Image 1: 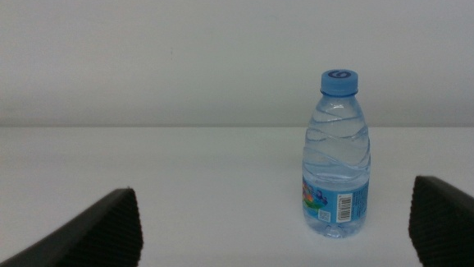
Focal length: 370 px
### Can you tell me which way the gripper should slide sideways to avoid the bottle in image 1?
left

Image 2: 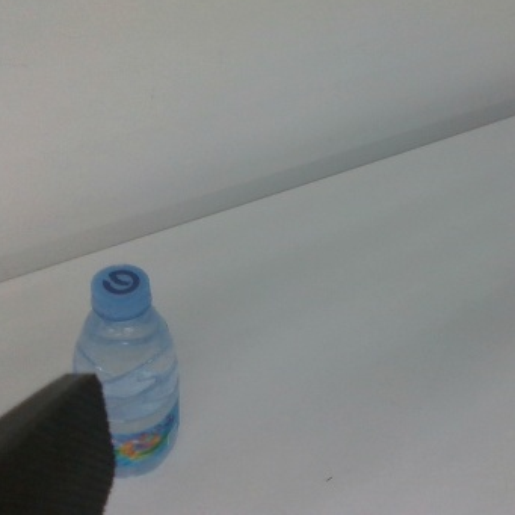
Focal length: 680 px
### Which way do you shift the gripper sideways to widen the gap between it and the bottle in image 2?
right

